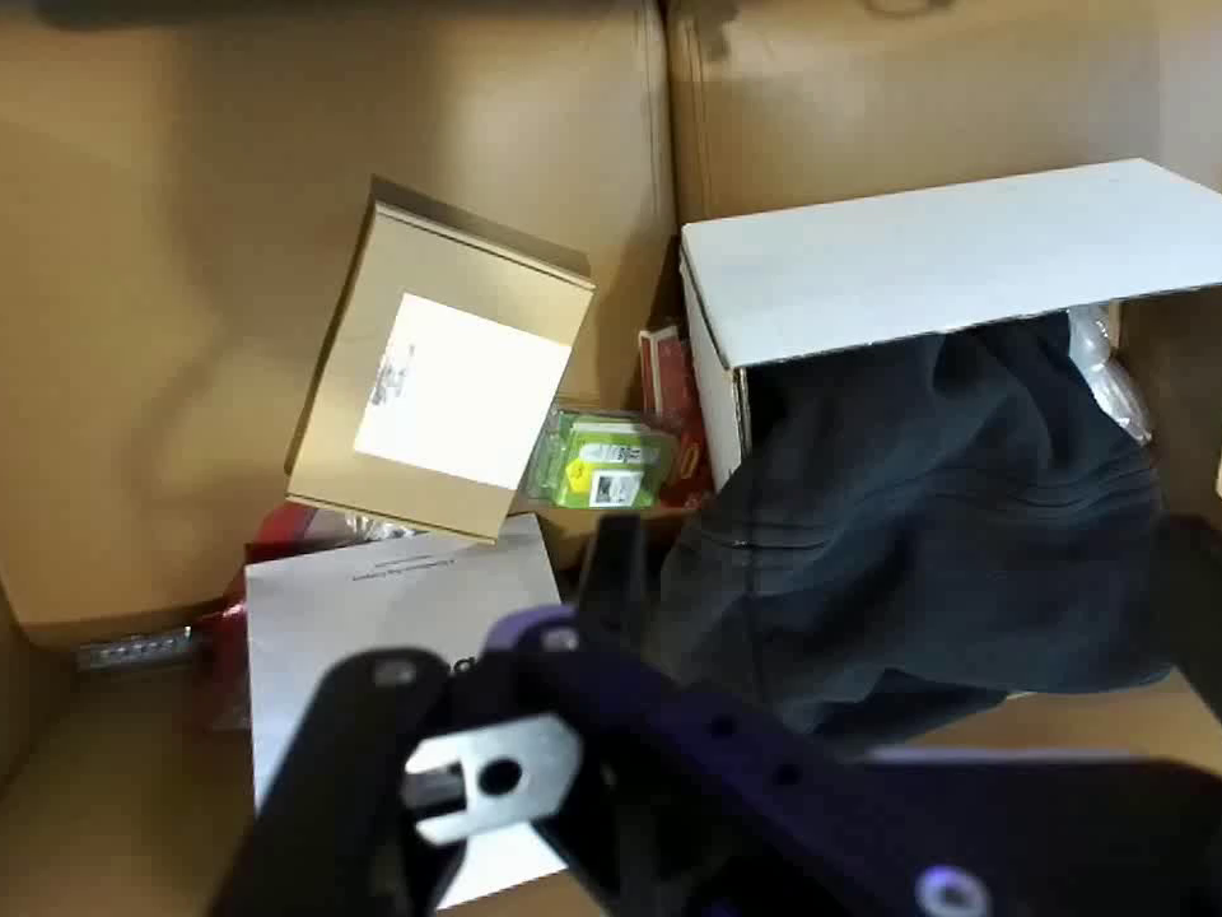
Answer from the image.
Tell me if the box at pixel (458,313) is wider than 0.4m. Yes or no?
No.

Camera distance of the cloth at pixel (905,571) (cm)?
~62.3cm.

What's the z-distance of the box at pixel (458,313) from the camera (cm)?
~68.9cm.

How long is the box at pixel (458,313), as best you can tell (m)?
~0.232m.

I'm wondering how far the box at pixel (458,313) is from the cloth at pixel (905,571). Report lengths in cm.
~37.1cm.

